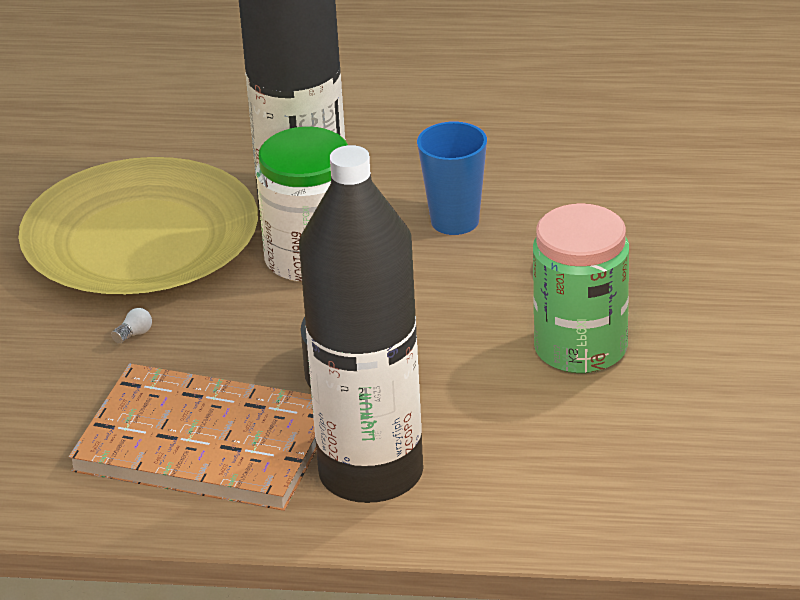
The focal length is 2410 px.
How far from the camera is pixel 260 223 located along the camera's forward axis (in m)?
2.310

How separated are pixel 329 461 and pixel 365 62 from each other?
2.248 ft

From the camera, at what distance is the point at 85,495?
200.3cm

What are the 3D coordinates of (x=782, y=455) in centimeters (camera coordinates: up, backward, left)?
(-12.9, -200.4, -31.8)

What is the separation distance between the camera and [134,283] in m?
2.225

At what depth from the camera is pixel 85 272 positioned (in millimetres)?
2246

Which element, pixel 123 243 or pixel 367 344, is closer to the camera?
pixel 367 344

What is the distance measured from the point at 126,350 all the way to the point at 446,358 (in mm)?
287

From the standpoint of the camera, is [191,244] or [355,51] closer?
[191,244]

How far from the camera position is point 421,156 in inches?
88.11

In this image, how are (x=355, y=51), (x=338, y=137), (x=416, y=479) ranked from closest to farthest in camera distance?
(x=416, y=479) < (x=338, y=137) < (x=355, y=51)

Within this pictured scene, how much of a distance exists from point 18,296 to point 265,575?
446 millimetres

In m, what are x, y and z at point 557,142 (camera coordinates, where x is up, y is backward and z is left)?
(0.157, -2.400, -0.157)

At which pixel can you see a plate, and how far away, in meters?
(138, 225), 2.309 meters

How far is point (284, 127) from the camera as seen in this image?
2.229m

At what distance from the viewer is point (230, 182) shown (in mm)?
2332

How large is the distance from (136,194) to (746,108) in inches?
24.36

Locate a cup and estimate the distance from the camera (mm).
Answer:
[453, 174], 2229 mm

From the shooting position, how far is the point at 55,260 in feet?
7.398
